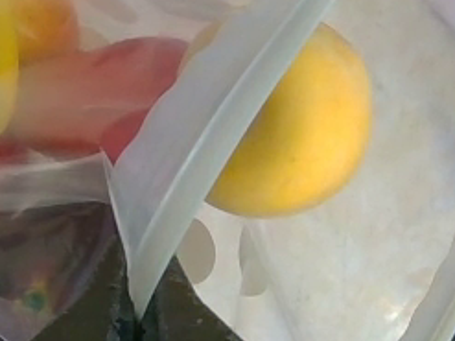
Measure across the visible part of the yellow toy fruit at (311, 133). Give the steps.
Physical size ≈ 5.3 cm
Edges: (256, 216), (361, 60)
Size in pixels = √((361 − 256)² + (216 − 60)²) = 188 px
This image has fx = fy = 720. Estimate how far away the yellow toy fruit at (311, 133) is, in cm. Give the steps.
Distance from the camera = focal length × physical size ÷ size in pixels = 720 × 5.3 ÷ 188 = 20.3 cm
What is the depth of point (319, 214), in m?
0.448
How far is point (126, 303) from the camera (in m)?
0.108
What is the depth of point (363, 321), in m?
0.473
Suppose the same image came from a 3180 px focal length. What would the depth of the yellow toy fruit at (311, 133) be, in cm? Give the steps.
Distance from the camera = focal length × physical size ÷ size in pixels = 3180 × 5.3 ÷ 188 = 89.6 cm
